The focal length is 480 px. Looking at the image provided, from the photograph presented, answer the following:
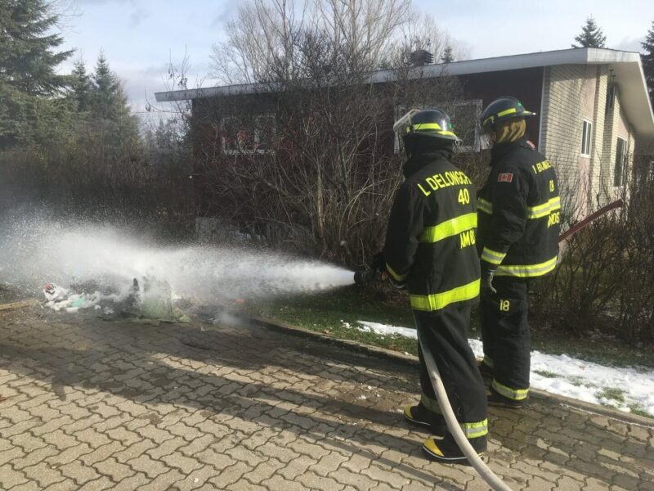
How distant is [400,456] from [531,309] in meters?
3.59

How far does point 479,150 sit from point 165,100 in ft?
30.8

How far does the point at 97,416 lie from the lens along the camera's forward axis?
141 inches

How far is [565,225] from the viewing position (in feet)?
21.7

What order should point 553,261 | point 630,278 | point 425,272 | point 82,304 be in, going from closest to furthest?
point 425,272 < point 553,261 < point 630,278 < point 82,304

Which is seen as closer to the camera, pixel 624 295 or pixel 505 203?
pixel 505 203

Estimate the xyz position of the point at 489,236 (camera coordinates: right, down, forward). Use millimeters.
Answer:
(1212, -70, 3557)

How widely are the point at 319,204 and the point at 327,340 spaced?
8.71 ft

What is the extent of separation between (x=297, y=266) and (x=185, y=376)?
10.3ft

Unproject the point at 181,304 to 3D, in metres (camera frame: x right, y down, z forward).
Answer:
(-2.07, 0.84, 6.74)

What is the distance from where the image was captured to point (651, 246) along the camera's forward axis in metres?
5.09

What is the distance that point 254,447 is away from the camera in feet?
10.7

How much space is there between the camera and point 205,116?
999 centimetres

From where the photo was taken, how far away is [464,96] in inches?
456

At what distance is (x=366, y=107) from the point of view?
24.8 feet

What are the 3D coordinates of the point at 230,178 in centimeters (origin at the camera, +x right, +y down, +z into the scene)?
(-181, -126, 899)

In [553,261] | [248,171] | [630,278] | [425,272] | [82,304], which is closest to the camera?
[425,272]

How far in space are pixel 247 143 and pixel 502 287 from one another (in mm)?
6200

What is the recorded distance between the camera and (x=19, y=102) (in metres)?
24.9

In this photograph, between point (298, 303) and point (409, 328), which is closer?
point (409, 328)

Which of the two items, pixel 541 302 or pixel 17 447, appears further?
pixel 541 302

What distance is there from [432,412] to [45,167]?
11.8 metres

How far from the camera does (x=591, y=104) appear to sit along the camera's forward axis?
14383 millimetres
